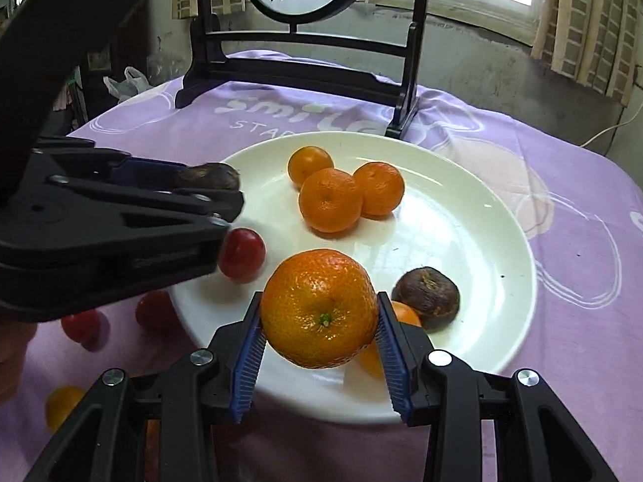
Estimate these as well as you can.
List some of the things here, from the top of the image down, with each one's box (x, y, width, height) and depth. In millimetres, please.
1. white plastic bag: [103, 67, 50, 36], 922 mm
2. white plate: [171, 132, 365, 292], 240 mm
3. dark brown mushroom: [391, 267, 69, 65], 161 mm
4. red cherry tomato: [135, 290, 47, 47], 155 mm
5. red cherry tomato: [61, 309, 40, 35], 142 mm

